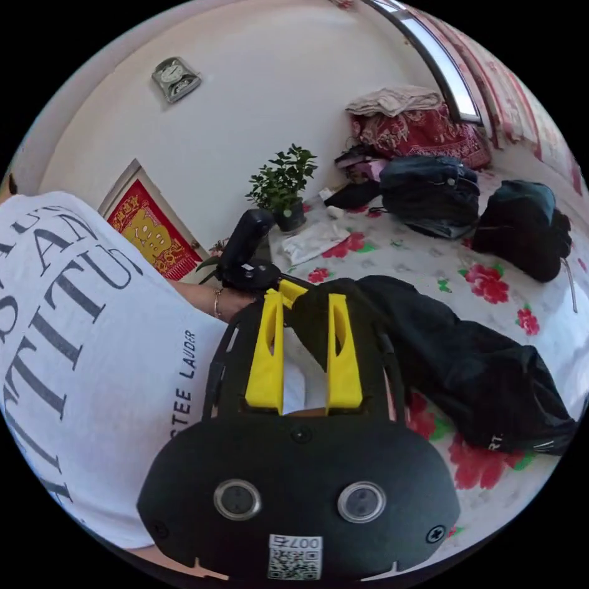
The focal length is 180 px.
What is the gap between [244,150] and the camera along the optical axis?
107.8 cm

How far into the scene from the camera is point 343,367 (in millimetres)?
70

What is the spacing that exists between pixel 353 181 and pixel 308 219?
55.8cm

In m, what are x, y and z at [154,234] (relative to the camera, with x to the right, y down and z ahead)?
(-1.490, -0.645, 1.451)

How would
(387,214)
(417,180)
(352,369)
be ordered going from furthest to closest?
(387,214), (417,180), (352,369)

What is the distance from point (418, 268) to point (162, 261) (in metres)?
2.246

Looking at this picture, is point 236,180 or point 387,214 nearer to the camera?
point 387,214

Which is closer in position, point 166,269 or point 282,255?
point 282,255

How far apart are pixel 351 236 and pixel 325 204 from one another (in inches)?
21.35

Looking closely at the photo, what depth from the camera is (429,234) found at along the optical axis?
557 millimetres

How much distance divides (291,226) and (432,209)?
78.2 cm

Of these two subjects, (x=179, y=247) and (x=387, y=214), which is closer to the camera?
(x=387, y=214)

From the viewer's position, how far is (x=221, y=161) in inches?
43.13

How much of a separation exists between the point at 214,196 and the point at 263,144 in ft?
1.911

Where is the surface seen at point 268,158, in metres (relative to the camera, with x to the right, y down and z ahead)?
(-0.201, -1.082, 1.149)

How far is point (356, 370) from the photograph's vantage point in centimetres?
6.8

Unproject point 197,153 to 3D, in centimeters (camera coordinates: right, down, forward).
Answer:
(-78.0, -114.1, 101.5)

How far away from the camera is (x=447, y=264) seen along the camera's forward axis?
435mm

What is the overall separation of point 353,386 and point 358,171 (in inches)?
57.92

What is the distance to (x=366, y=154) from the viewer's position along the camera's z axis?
3.254 ft

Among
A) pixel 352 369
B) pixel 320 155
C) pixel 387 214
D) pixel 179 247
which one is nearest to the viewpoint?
pixel 352 369

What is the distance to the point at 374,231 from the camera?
2.382 ft

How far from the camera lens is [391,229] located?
2.258 ft
